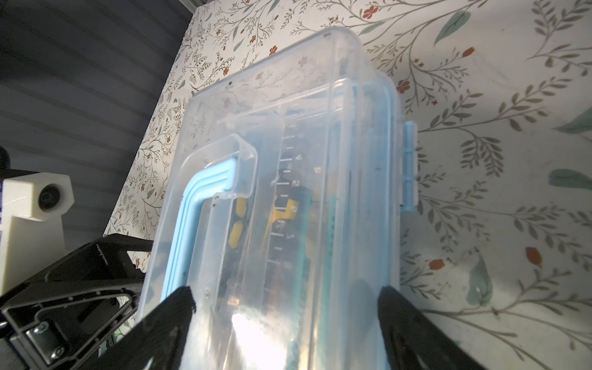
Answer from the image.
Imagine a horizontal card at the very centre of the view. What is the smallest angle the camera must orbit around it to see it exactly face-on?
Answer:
35 deg
